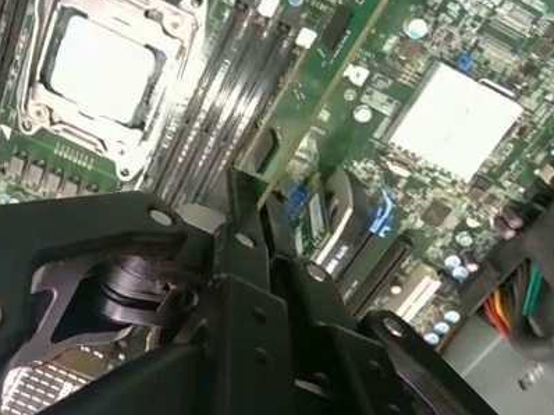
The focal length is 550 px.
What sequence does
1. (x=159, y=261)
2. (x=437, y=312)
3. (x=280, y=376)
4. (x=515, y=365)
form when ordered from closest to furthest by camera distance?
(x=280, y=376) < (x=159, y=261) < (x=515, y=365) < (x=437, y=312)

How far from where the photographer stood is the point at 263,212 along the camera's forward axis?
0.15 m

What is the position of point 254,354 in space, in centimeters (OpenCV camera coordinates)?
(-0.4, 2.2, 8.2)

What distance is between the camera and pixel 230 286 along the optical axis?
98mm

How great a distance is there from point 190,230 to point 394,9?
0.570 feet

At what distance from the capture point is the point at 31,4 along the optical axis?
0.25m

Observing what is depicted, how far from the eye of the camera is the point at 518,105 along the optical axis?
26.3cm

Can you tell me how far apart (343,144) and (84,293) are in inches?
7.72

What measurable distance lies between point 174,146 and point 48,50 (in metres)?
0.08

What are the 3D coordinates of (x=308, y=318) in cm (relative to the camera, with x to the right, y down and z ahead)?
(0.6, 2.2, 11.1)

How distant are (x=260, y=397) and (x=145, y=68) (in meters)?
0.21

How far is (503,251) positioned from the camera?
0.958ft

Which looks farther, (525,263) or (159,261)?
(525,263)

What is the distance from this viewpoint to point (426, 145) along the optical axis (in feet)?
0.88

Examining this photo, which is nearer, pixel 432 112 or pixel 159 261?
pixel 159 261

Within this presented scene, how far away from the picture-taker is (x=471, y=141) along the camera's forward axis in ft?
0.87

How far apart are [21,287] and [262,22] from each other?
0.638 ft

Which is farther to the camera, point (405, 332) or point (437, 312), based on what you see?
point (437, 312)

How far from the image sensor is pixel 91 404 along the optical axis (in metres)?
0.07

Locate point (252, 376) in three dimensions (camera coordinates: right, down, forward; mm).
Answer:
(-3, 24, 77)

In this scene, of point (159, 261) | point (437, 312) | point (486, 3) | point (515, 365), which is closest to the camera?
point (159, 261)

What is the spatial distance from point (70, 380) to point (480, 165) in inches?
9.75

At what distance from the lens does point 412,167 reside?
28.5cm
